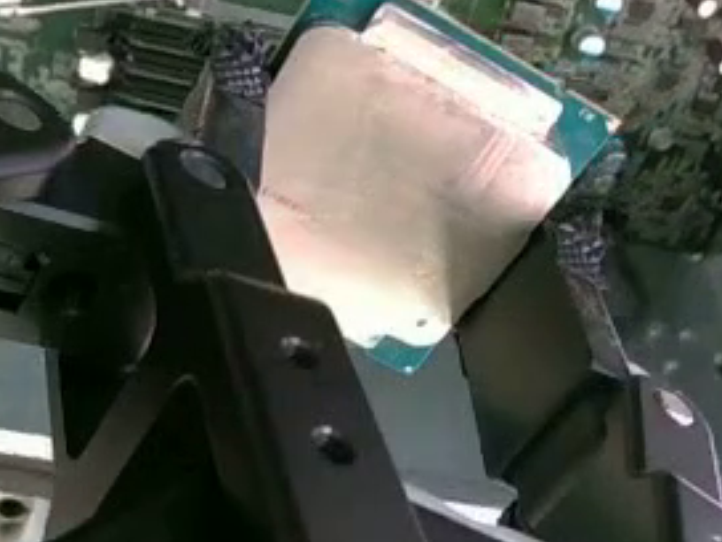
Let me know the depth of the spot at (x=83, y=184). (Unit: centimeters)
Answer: It's about 10.7 cm away.
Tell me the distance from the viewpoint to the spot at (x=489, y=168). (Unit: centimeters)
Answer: That's 14.5 cm.
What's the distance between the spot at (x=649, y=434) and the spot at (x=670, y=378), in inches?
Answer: Best guess: 8.7 in.
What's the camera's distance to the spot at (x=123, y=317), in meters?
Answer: It's 0.107 m away.
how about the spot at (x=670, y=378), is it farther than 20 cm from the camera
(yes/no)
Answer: Yes
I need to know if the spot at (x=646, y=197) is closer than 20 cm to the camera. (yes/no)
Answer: No
